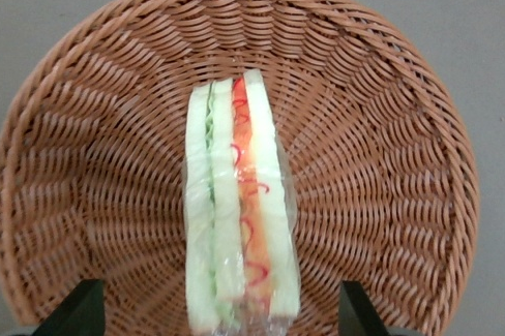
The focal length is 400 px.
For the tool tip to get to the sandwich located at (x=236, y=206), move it 4 mm right, 26 mm up and 29 mm forward.
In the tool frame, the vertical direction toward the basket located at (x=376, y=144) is up.
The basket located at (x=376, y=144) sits 166 mm from the gripper's fingertips.
